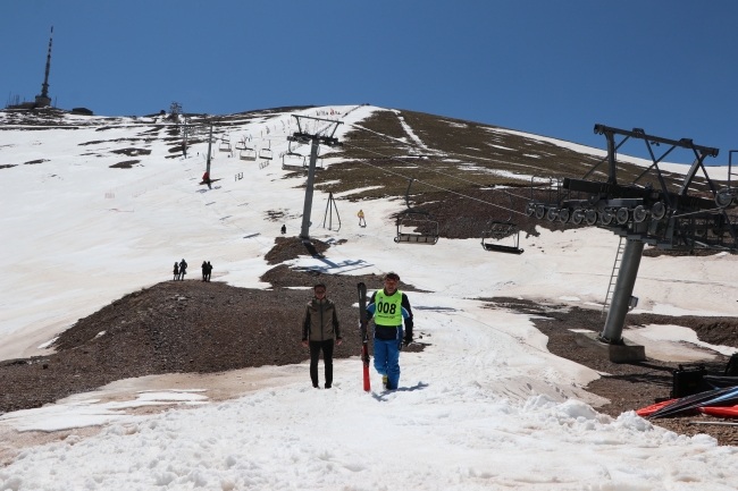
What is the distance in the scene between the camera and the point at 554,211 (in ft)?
53.5

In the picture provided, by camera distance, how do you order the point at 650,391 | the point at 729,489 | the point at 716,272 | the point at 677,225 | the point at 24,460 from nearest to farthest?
the point at 729,489
the point at 24,460
the point at 650,391
the point at 677,225
the point at 716,272

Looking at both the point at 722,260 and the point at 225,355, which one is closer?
the point at 225,355

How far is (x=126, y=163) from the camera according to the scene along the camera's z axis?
76.6m

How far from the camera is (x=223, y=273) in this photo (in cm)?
2986

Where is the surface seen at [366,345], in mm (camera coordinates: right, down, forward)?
(-49, 1729, 9891)

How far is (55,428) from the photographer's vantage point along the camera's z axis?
288 inches

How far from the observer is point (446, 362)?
12.9 m

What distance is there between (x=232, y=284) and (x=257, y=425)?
19926mm

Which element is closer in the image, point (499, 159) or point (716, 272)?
point (716, 272)

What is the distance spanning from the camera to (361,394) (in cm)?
941

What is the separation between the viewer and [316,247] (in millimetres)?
34094

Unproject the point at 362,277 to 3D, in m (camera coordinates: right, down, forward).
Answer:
(-0.30, 1.55, 27.86)

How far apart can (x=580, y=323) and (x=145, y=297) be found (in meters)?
15.2

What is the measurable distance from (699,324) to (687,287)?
6.64m

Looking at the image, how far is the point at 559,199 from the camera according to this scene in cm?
1623

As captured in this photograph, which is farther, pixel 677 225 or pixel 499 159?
pixel 499 159

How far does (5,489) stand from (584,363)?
1352 centimetres

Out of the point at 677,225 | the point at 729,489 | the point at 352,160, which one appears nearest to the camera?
the point at 729,489

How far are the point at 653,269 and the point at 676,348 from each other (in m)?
12.3

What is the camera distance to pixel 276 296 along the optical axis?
68.7 ft

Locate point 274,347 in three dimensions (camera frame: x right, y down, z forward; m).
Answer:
(-2.32, 2.50, 13.98)

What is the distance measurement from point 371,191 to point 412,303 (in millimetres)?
28087
